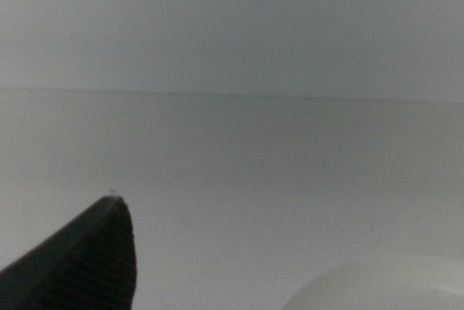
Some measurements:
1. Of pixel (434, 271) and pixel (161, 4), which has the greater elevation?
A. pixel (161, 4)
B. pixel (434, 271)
A
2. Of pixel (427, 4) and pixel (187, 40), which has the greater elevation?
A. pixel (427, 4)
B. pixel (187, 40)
A
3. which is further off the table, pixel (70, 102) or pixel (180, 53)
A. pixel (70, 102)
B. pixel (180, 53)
B
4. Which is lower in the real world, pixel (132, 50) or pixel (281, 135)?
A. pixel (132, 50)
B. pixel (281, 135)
B
